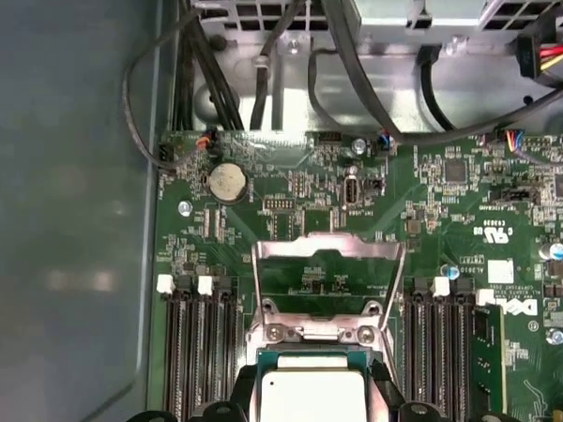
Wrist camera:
Give the depth of the green motherboard located at 435,206 relative to the camera.
[a] 0.197 metres [b] 0.097 metres
a
How much greater is the camera distance to the round coin battery located at 227,182 than to the surface at 75,83?
[a] 0.269 metres [b] 0.129 metres [c] 0.029 metres [d] 0.061 metres
d
depth of the surface at 132,167
[a] 0.084 metres [b] 0.183 metres
b
